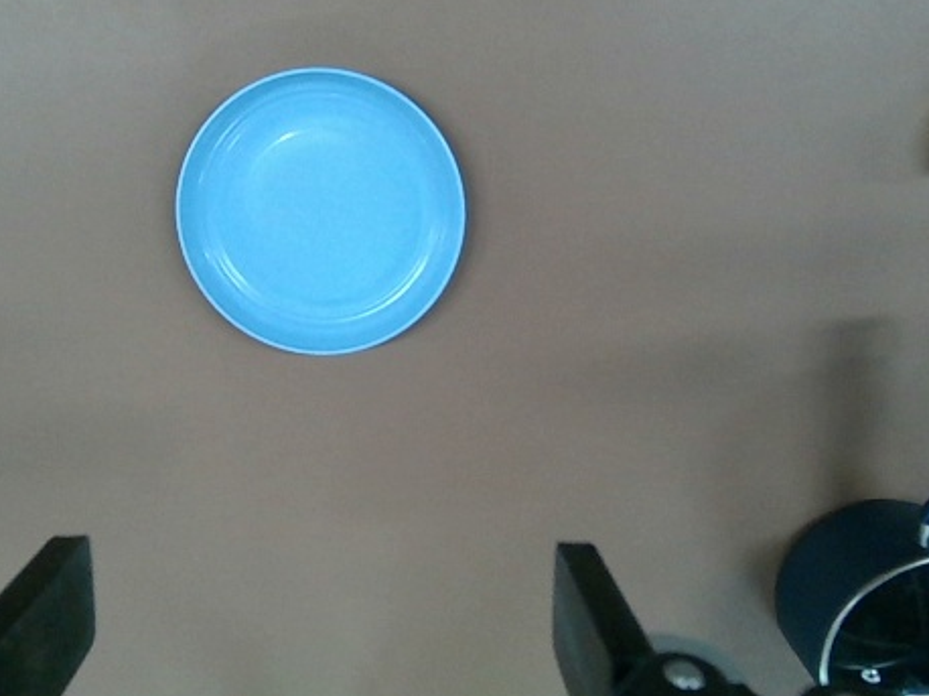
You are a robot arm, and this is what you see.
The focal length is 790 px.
How do I reposition the tool tip sideways and up or down so it's aimed at the blue plate at x=321, y=212 in centimeters? Round it. Format: JSON Positive means right and up.
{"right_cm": -3, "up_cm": 6}
How far should the end effector advance along its axis to be level with the blue plate at x=321, y=212 in centimeters? Round it. Format: JSON
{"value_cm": 40}
